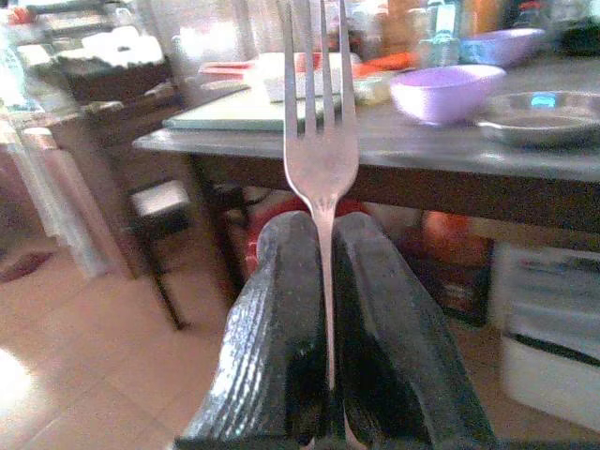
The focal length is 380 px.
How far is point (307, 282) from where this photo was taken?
6.7 centimetres

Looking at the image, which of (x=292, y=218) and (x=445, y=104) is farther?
(x=445, y=104)

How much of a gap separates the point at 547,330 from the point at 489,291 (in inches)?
10.09

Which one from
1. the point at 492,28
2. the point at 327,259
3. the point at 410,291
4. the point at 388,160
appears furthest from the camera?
the point at 492,28

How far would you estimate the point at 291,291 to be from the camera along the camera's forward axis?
0.065 meters

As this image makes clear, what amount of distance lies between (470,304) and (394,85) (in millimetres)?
782

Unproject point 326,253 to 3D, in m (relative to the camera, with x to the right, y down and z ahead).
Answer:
(0.006, 0.008, 0.090)

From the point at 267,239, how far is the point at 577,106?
537 mm

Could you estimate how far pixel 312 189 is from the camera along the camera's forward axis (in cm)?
10.8

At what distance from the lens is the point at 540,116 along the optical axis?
19.37 inches

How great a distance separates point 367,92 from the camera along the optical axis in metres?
0.696

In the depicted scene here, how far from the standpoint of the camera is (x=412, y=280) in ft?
0.228

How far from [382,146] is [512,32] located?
23.06 inches

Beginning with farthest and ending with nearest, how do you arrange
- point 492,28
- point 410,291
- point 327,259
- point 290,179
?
point 492,28
point 290,179
point 327,259
point 410,291

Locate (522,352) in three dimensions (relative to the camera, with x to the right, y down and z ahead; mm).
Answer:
(474, 281, 813)

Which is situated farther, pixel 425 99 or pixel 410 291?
pixel 425 99

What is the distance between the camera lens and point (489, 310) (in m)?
1.075

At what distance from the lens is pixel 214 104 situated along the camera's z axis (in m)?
0.882

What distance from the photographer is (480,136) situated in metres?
0.485

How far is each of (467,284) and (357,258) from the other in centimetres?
111.8

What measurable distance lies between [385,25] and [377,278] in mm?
1045

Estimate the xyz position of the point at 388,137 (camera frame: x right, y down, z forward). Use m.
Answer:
(0.125, -0.118, 0.546)
